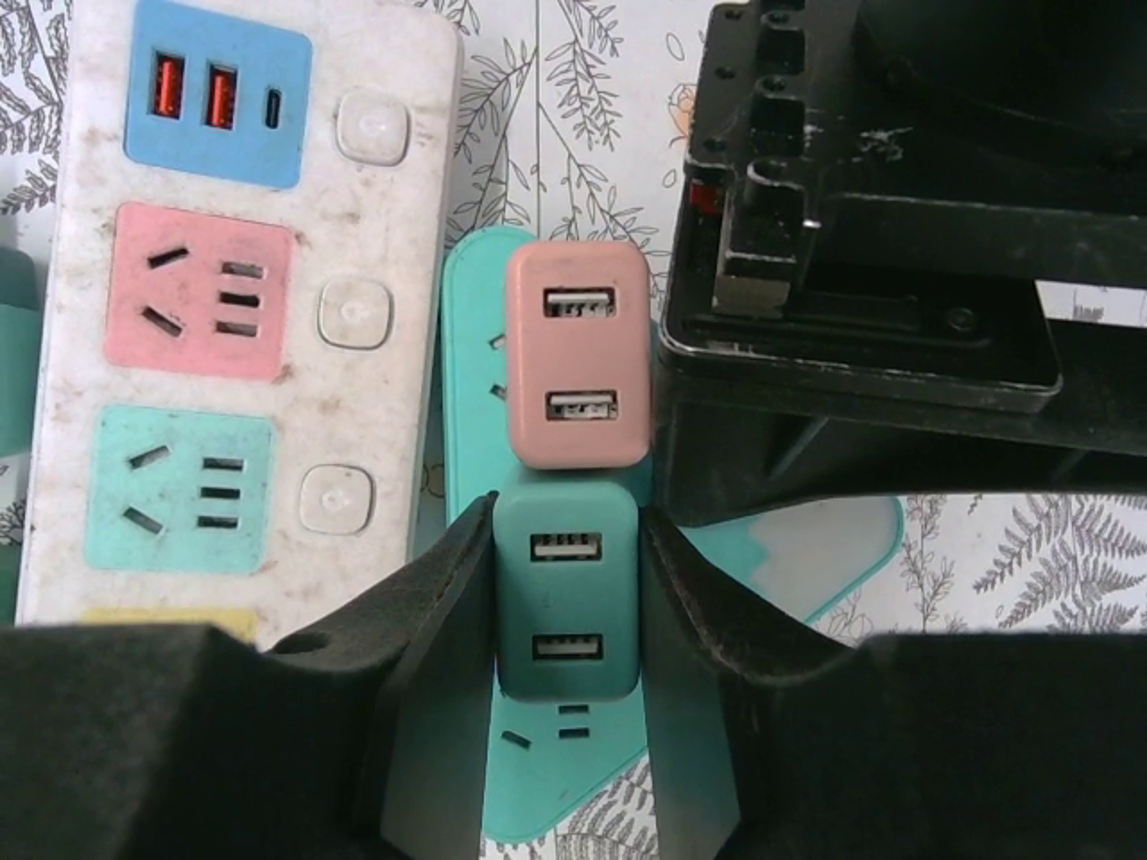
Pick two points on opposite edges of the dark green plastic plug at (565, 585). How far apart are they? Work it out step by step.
Actual size ≈ 3.9 cm
Edges: (565, 481), (567, 701)
Size in pixels = √((567 - 565)² + (701 - 481)²) = 220 px
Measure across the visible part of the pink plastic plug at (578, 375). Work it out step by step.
Actual size ≈ 3.9 cm
Edges: (578, 242), (578, 468)
Size in pixels = 468 - 242 = 226 px
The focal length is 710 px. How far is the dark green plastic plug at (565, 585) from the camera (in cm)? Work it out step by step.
Distance = focal length · actual size / size in pixels = 710 · 3.9 / 220 = 12.6 cm
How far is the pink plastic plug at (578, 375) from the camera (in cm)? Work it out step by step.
Distance = focal length · actual size / size in pixels = 710 · 3.9 / 226 = 12.3 cm
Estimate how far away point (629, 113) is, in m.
0.208
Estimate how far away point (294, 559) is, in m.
0.155
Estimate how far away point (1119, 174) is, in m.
0.082
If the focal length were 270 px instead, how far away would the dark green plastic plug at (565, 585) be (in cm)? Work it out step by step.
Distance = focal length · actual size / size in pixels = 270 · 3.9 / 220 = 4.8 cm
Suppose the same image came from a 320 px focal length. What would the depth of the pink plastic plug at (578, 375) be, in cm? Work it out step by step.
Distance = focal length · actual size / size in pixels = 320 · 3.9 / 226 = 5.5 cm
